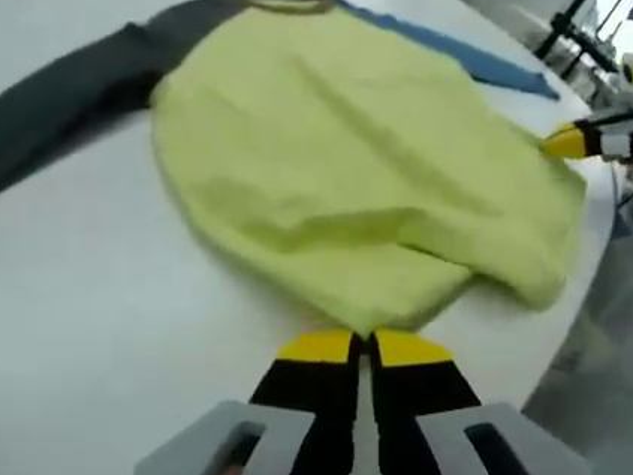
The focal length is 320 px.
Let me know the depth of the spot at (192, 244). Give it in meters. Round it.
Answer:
0.14 meters
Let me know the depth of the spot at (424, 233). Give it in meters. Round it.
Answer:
0.16 meters
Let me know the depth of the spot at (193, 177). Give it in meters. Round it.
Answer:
0.15 meters
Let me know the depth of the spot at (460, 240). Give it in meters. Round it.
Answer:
0.16 meters
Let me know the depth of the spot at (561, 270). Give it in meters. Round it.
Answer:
0.18 meters
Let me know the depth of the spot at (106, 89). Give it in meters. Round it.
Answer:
0.15 meters
